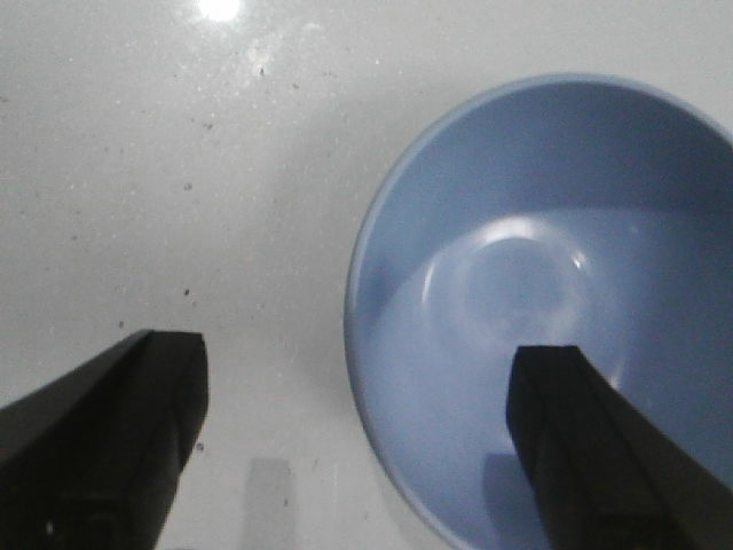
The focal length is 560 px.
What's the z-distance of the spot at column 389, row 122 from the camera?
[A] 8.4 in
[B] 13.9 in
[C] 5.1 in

[A]

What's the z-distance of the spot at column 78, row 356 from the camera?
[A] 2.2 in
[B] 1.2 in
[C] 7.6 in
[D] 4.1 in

[C]

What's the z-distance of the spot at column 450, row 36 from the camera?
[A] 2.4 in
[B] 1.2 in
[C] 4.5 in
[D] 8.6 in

[D]

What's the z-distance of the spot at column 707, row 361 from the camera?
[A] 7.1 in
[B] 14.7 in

[A]

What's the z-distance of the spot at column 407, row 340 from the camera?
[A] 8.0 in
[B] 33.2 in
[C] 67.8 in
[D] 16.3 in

[A]

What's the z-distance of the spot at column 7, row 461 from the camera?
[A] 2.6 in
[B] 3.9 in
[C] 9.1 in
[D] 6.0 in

[A]

